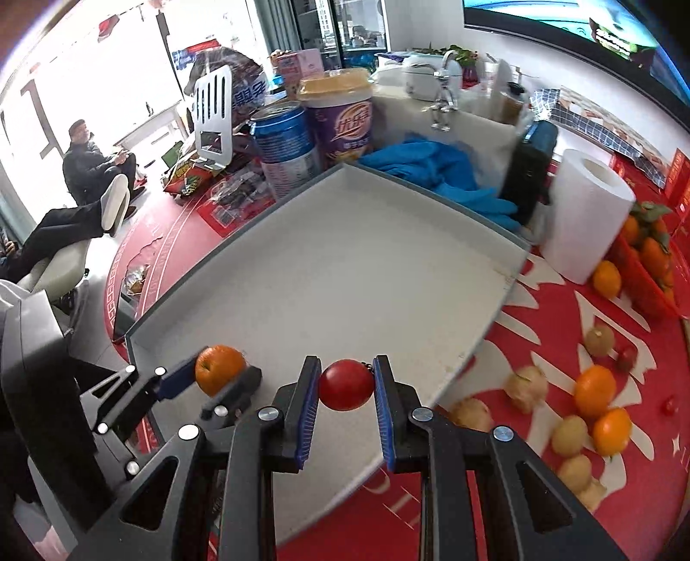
Give me the range from the camera to the spot at <479, 261>.
[A] 14.4 cm
[B] 10.0 cm
[C] 20.8 cm
[D] 29.9 cm
[C]
How far off is the spot at <479, 261> from the spot at <318, 231>?
[A] 15.2 cm
[B] 9.1 cm
[C] 5.4 cm
[A]
Looking at this photo, would you say the spot at <318, 231> is nearer to the camera than the spot at <479, 191>?
[A] Yes
[B] No
[B]
Please report the distance between the lens and the spot at <205, 336>.
[A] 20.3 cm
[B] 34.9 cm
[C] 11.8 cm
[D] 60.0 cm
[A]
How much distance separates the camera from the spot at <441, 104>?
[A] 19.0 cm
[B] 8.8 cm
[A]
nearer the camera? the spot at <438, 152> or the spot at <391, 331>
[A] the spot at <391, 331>
[B] the spot at <438, 152>
[A]
